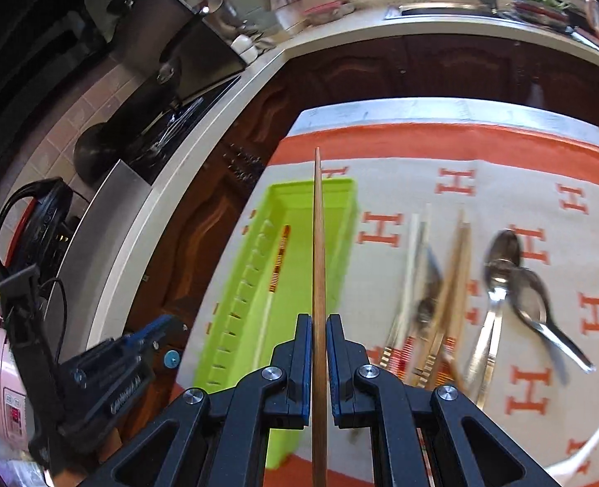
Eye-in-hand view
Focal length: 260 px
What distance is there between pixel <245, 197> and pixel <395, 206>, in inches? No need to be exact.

15 in

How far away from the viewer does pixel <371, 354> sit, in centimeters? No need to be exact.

21 cm

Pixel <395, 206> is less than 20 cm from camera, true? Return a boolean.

false

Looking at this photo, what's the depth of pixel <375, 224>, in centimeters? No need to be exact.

28 cm

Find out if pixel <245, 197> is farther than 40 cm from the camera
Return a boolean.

true

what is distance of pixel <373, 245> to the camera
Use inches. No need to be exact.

11 in

